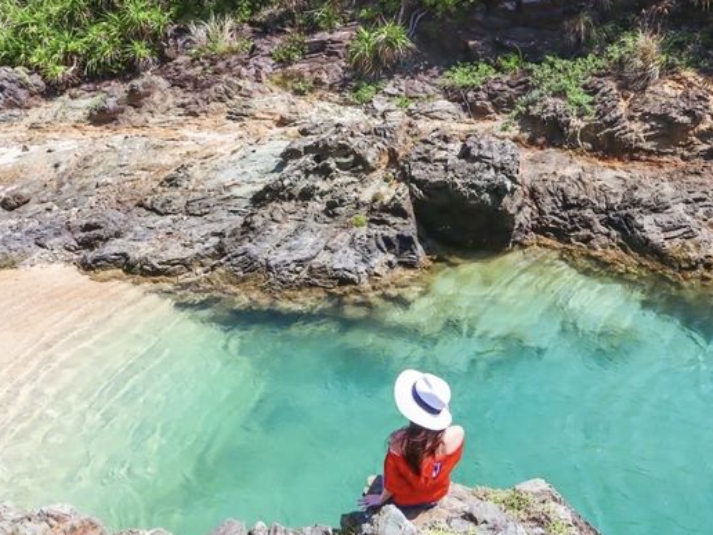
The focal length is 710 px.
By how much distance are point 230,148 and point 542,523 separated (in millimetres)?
9097

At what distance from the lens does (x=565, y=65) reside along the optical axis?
1222 centimetres

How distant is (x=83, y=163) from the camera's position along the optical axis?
486 inches

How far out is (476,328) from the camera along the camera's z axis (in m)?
8.66

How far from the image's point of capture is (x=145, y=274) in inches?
397

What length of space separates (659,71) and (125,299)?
889 centimetres

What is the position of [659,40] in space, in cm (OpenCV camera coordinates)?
(503, -376, 1176)

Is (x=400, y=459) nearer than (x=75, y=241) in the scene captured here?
Yes

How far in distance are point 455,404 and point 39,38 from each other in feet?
43.8

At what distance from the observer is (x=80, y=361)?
8.30 m

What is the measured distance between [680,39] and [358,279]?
6969 millimetres

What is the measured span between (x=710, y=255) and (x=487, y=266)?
2.98 meters

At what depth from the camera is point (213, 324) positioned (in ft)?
29.6

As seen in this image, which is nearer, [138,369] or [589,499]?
[589,499]

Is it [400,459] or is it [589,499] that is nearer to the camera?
[400,459]

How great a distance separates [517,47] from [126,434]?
9513 millimetres

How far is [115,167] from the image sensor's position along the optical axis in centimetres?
1213

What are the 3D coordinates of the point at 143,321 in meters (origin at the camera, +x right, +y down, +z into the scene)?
(-2.67, 0.68, 9.06)

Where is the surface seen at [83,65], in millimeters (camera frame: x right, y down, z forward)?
(-5821, -4304, 15607)

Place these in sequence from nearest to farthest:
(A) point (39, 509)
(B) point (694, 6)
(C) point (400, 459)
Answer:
(C) point (400, 459) → (A) point (39, 509) → (B) point (694, 6)

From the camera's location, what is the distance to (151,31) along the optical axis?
15439mm

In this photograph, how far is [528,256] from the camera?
10.1 m

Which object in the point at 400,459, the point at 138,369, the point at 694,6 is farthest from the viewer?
the point at 694,6
